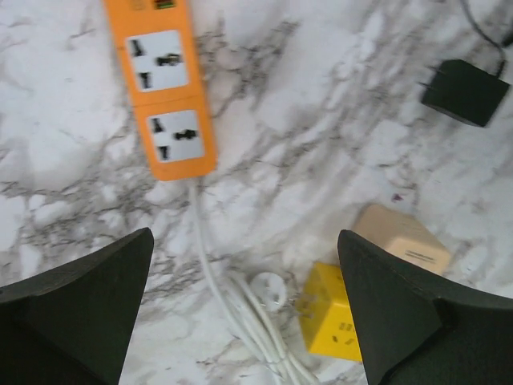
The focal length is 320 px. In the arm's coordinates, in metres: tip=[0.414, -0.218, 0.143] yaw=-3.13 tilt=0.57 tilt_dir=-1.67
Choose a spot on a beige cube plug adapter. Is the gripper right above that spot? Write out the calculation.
Beige cube plug adapter: pixel (396, 232)
Spot straight below the gripper: (241, 173)
Error right in the picture ≈ 0.115 m
Error up in the picture ≈ -0.034 m
Picture right, in the arm's axes = (cos(yaw), sin(yaw)) = (cos(-3.13), sin(-3.13)) = (-1.000, -0.012)
Picture up, in the arm's axes = (-sin(yaw), cos(yaw)) = (0.012, -1.000)
Move = error right * picture right + error up * picture up = 0.115 * (-1.000, -0.012) + (-0.034) * (0.012, -1.000) = (-0.115, 0.033) m
New position = tip + move = (0.414, -0.218) + (-0.115, 0.033) = (0.299, -0.185) m
Length of the move = sqrt((-0.115)^2 + 0.033^2) = 0.120 m
Lined up (within 0.02 m)? 0.120 >= 0.02, so no
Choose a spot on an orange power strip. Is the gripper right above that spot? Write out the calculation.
Orange power strip: pixel (152, 30)
Spot straight below the gripper: (241, 173)
Error right in the picture ≈ -0.054 m
Error up in the picture ≈ 0.103 m
Picture right, in the arm's axes = (cos(yaw), sin(yaw)) = (cos(-3.13), sin(-3.13)) = (-1.000, -0.012)
Picture up, in the arm's axes = (-sin(yaw), cos(yaw)) = (0.012, -1.000)
Move = error right * picture right + error up * picture up = -0.054 * (-1.000, -0.012) + 0.103 * (0.012, -1.000) = (0.055, -0.102) m
New position = tip + move = (0.414, -0.218) + (0.055, -0.102) = (0.469, -0.320) m
Length of the move = sqrt(0.055^2 + (-0.102)^2) = 0.116 m
Lined up (within 0.02 m)? 0.116 >= 0.02, so no
